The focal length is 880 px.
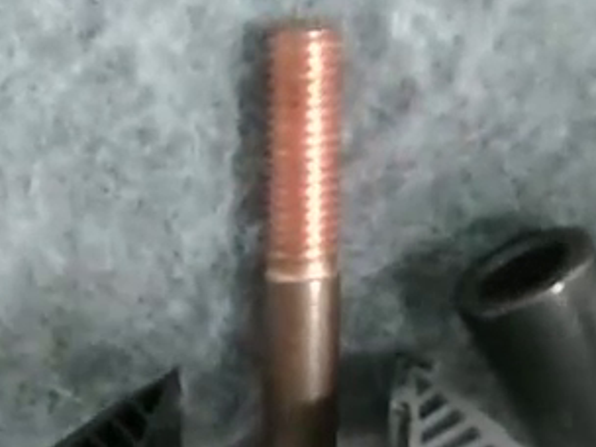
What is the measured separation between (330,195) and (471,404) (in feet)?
0.10

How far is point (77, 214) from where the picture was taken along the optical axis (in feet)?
0.37

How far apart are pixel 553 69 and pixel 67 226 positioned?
62 mm

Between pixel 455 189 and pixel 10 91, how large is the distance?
56mm

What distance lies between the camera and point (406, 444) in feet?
0.35

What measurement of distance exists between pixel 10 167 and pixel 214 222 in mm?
27

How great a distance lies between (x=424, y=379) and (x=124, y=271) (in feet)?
0.14

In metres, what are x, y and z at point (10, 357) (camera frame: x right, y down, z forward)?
(-0.039, 0.018, 0.117)

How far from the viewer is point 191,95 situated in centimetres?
10.8

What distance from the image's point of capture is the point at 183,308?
115mm

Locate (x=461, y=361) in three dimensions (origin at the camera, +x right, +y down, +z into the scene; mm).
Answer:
(21, 18, 118)

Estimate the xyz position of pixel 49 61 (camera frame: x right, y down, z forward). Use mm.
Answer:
(-30, -20, 107)

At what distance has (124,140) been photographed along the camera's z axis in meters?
0.11

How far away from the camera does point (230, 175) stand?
111 millimetres

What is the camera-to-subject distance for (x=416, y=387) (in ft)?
0.37

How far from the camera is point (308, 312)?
107mm

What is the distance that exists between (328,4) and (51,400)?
0.209 feet

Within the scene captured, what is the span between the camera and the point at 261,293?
0.12 meters
